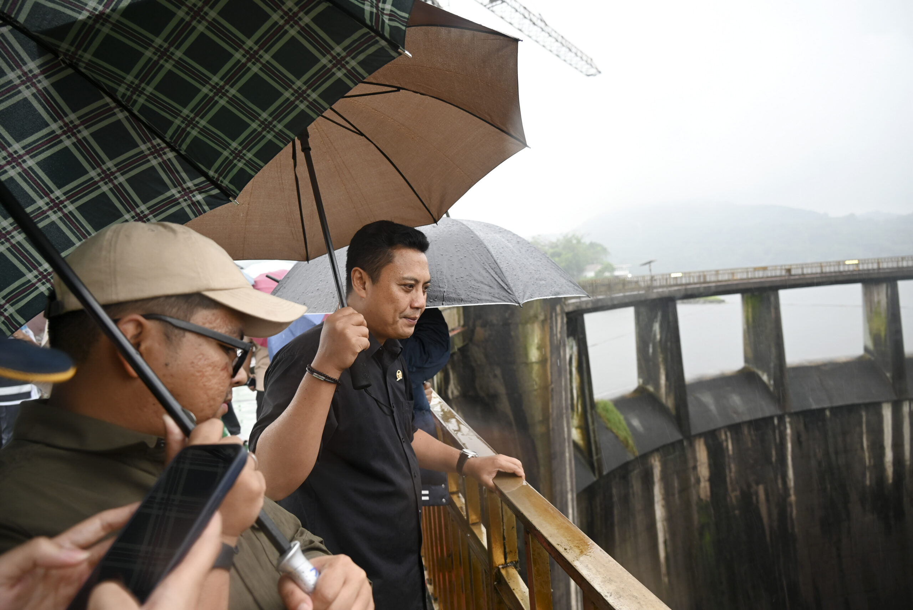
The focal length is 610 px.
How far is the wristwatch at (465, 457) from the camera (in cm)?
137.0
